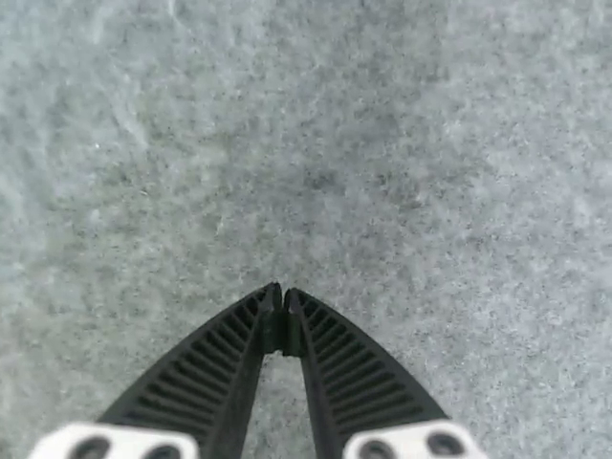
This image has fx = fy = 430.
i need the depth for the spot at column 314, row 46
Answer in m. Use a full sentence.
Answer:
The spot at column 314, row 46 is at a depth of 0.152 m.
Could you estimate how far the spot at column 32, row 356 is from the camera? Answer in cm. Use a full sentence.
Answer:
From the viewpoint of this photo, the spot at column 32, row 356 is 14.3 cm away.
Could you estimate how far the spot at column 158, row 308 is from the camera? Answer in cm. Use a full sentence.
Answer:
From the lens, the spot at column 158, row 308 is about 14.7 cm away.
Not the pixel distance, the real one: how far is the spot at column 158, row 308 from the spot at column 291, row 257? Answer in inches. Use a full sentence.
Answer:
The actual distance between the spot at column 158, row 308 and the spot at column 291, row 257 is close to 1.9 in.
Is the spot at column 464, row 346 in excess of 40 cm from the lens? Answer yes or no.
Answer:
no
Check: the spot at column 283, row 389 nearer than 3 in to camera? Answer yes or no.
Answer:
no
